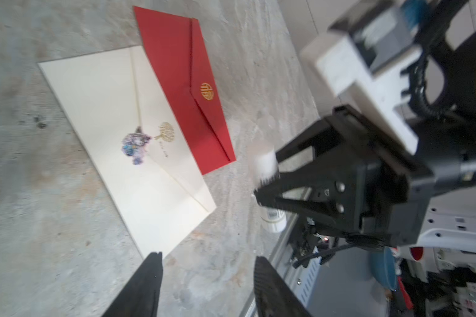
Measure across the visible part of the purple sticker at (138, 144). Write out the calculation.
Actual size: about 3.2 cm
Edges: (127, 156), (148, 135)
Size in pixels = sqrt((148 - 127)^2 + (156 - 135)^2) = 30 px
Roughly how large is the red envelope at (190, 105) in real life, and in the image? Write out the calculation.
Actual size: about 22.3 cm
Edges: (165, 13), (208, 172)
Size in pixels = sqrt((208 - 165)^2 + (172 - 13)^2) = 165 px
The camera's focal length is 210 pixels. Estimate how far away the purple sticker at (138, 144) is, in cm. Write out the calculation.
Distance = focal length * actual size / size in pixels = 210 * 3.2 / 30 = 22.4 cm
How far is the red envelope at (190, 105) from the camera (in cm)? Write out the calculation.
Distance = focal length * actual size / size in pixels = 210 * 22.3 / 165 = 28.4 cm
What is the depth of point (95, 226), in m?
0.198
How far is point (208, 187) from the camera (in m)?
0.296
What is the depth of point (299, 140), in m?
0.185
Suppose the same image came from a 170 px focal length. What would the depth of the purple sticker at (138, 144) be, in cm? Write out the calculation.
Distance = focal length * actual size / size in pixels = 170 * 3.2 / 30 = 18.1 cm
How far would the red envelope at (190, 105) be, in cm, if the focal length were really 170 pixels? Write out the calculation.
Distance = focal length * actual size / size in pixels = 170 * 22.3 / 165 = 23.0 cm
